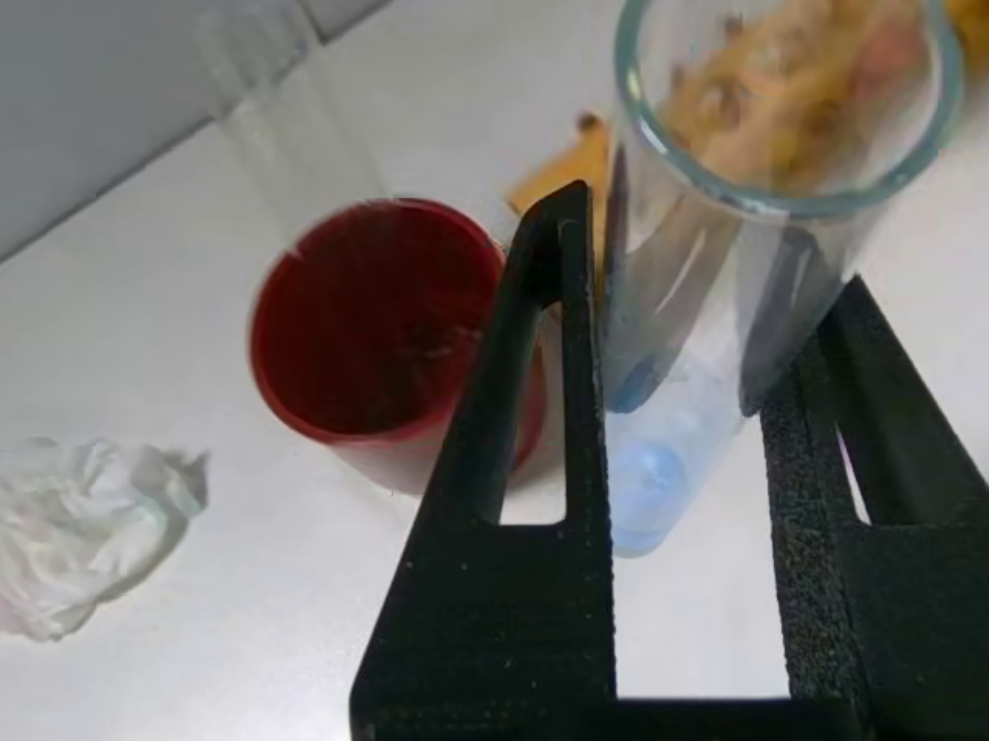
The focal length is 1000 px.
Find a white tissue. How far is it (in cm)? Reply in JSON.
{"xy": [106, 497], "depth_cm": 36.7}
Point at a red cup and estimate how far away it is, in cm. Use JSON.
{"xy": [375, 300], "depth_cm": 34.8}
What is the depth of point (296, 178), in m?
0.448
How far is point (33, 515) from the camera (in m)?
0.368
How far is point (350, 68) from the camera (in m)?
0.472
